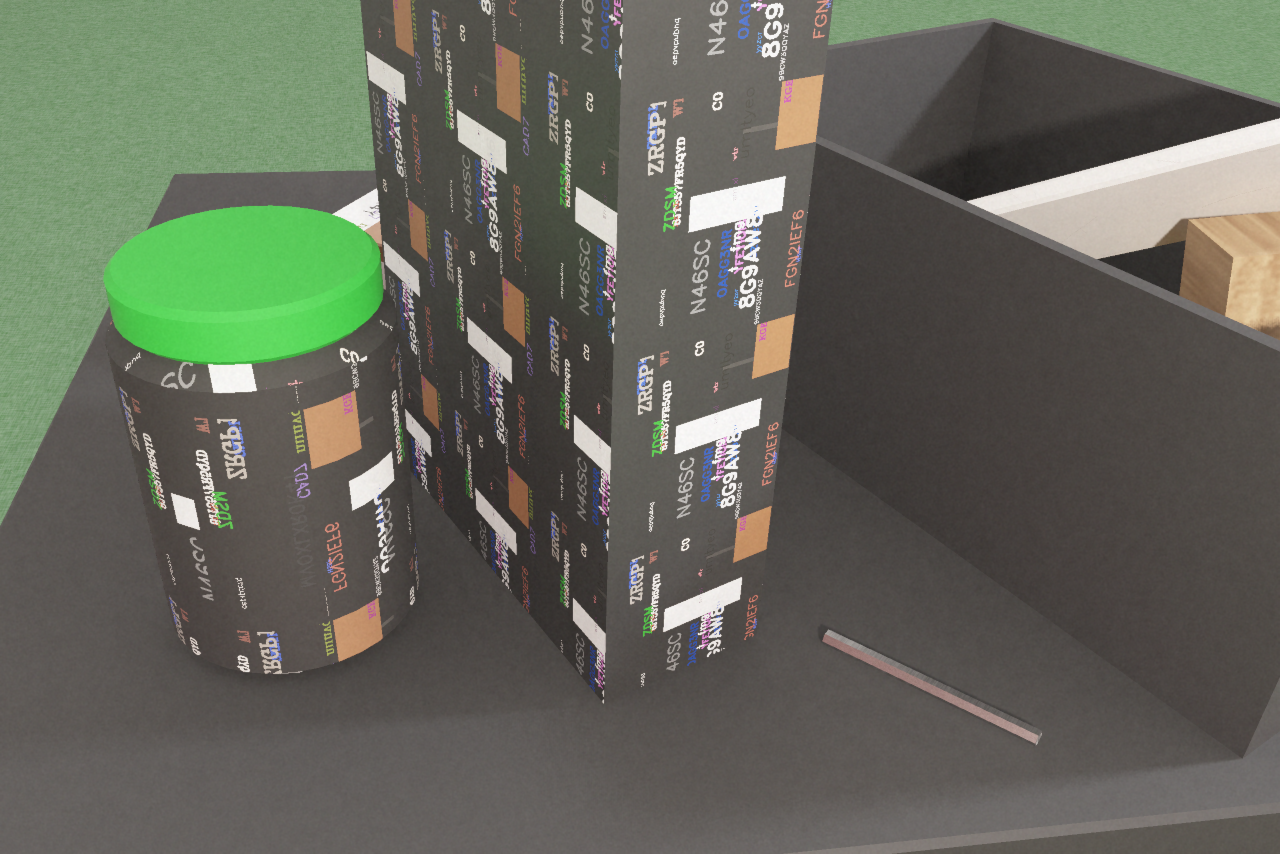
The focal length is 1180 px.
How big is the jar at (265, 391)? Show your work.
Physical size ≈ 13.6 cm
Edges: (222, 209), (331, 664)
Apparent size = √((331 − 222)² + (664 − 209)²) = 468 px
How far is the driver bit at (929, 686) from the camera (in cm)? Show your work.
Physical size ≈ 7.0 cm
Edges: (823, 636), (1039, 738)
Apparent size = √((1039 − 823)² + (738 − 636)²) = 239 px
Distance = focal length × physical size / apparent size = 1180 × 7.0 / 239 = 34.6 cm
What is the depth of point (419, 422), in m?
0.42
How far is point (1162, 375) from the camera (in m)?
0.33
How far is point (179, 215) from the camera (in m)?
0.64
